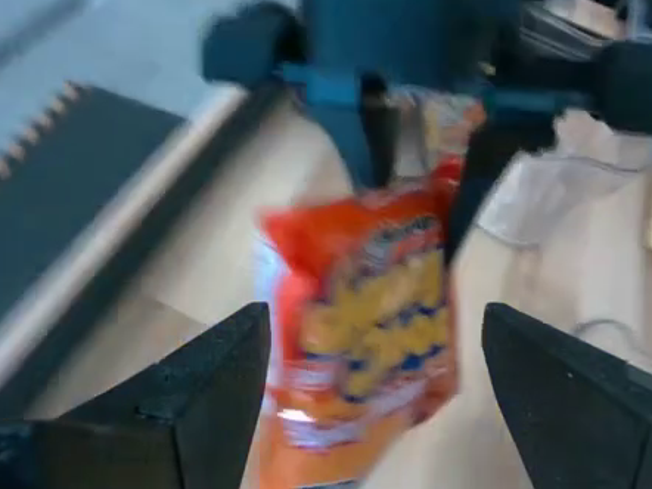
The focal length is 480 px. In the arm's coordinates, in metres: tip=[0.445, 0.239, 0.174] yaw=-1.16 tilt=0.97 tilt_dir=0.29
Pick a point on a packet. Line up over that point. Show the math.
Packet: at (368, 324)
Spot straight below the gripper: (331, 406)
Error right in the picture ≈ 0.010 m
Error up in the picture ≈ 0.023 m
Picture right, in the arm's axes = (cos(yaw), sin(yaw)) = (cos(-1.16), sin(-1.16)) = (0.399, -0.917)
Picture up, in the arm's axes = (-sin(yaw), cos(yaw)) = (0.917, 0.399)
Move = error right × picture right + error up × picture up = 0.010 × (0.399, -0.917) + 0.023 × (0.917, 0.399) = (0.025, 0.000) m
Goal = tip + move = (0.445, 0.239) + (0.025, 0.000) = (0.470, 0.239) m
Distance to move = √(0.025² + 0.000²) = 0.025 m
Lined up already (within 0.02 m)? 0.025 ≥ 0.02, so no
